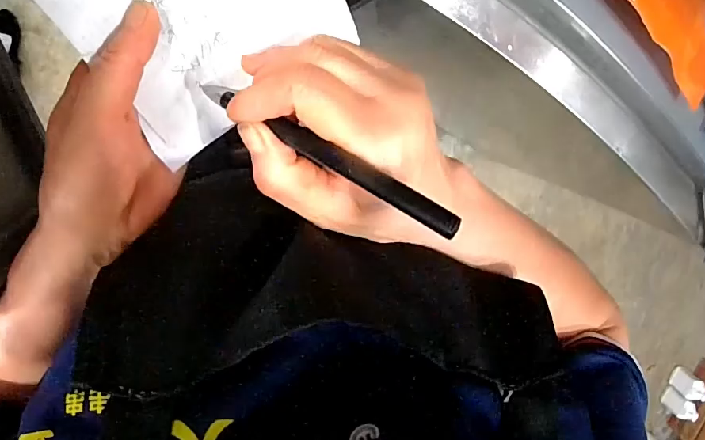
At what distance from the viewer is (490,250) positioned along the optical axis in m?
0.263

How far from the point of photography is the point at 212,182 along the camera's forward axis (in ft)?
0.756

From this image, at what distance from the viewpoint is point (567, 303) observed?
11.51 inches

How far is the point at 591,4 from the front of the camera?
0.376 meters

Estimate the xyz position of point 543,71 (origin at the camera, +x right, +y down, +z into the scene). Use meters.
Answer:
(0.191, -0.135, 0.428)

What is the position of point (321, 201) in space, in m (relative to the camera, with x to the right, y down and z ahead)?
(-0.013, -0.008, 0.206)

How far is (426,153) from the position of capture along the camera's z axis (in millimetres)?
205

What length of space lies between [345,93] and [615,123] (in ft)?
1.352

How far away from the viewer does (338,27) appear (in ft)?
0.733

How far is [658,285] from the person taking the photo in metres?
1.973

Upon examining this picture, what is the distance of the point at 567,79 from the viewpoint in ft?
1.435

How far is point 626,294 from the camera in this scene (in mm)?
1750

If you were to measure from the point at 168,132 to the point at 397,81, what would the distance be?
10.8 centimetres

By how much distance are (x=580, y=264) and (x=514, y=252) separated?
0.272 feet

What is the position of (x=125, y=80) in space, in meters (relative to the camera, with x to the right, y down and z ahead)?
(-0.090, -0.058, 0.177)
